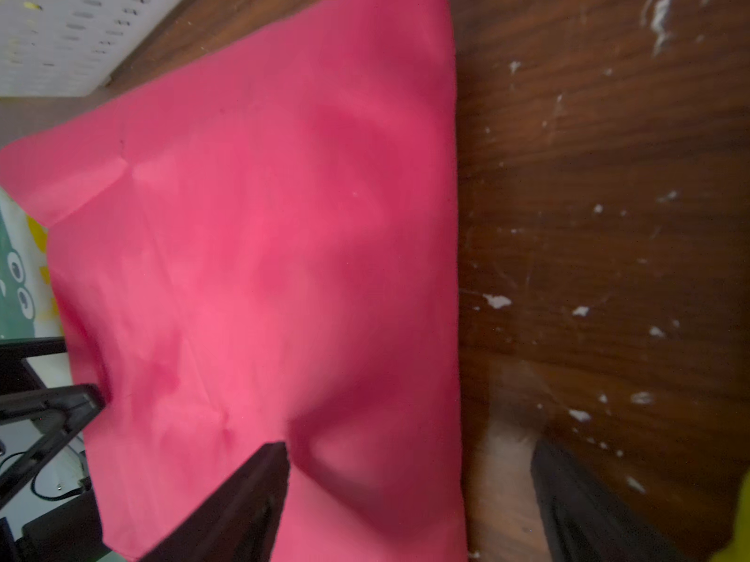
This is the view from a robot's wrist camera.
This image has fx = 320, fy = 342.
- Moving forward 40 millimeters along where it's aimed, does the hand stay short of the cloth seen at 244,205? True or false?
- false
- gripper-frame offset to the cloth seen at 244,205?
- left 47 millimeters, up 66 millimeters, forward 28 millimeters
